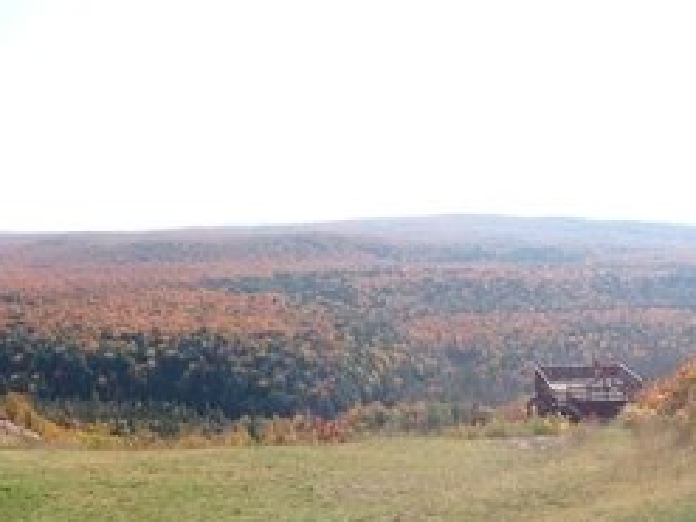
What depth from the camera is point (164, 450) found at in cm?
3327

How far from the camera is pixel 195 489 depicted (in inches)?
870

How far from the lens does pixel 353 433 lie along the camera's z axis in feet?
219

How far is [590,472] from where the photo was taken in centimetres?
2221

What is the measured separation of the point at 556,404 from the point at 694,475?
4058 cm

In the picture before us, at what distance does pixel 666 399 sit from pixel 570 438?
4.52 meters

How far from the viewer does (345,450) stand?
30699mm

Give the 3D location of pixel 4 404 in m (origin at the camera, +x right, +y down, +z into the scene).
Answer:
(-17.51, 7.37, 64.29)

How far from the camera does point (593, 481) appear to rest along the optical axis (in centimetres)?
2064

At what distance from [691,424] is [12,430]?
38.9 metres

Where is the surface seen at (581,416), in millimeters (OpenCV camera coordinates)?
(10498, 6929, 54918)

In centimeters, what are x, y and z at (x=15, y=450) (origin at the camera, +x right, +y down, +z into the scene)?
(-816, 466, 3095)

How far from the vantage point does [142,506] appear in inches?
799

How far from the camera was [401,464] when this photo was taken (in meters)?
27.4

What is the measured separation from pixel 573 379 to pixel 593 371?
2.01m

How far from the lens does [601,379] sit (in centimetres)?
6217
